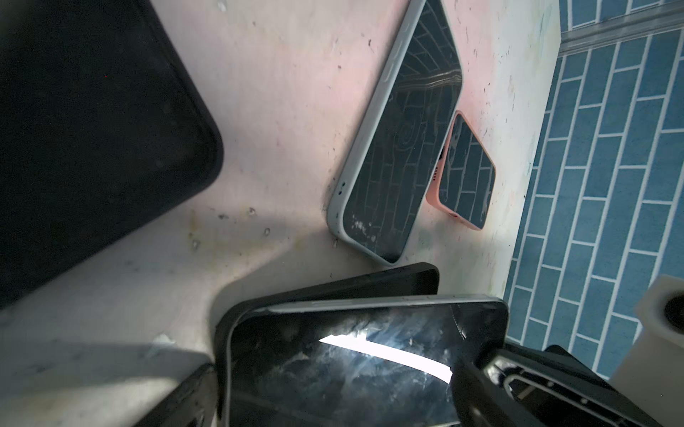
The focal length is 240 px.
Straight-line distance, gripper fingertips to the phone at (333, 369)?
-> 0.6cm
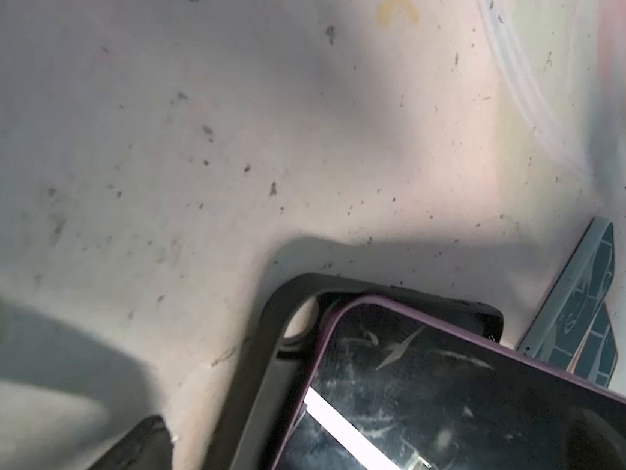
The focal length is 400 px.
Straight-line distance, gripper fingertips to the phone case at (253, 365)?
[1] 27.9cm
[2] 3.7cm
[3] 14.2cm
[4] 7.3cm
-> 2
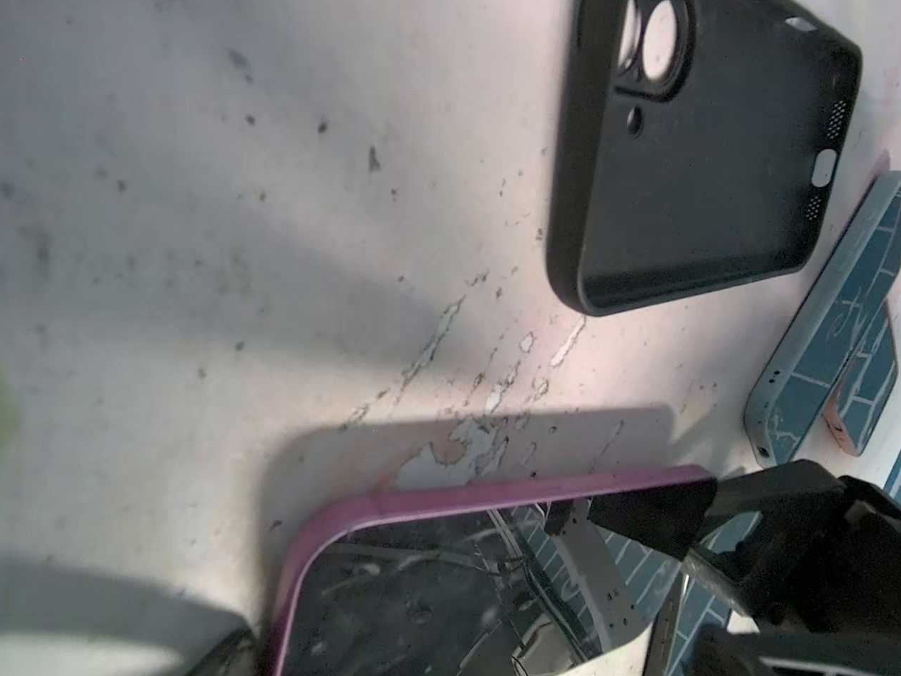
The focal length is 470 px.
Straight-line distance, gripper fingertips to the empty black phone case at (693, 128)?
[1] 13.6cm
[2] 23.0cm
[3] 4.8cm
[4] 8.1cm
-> 1
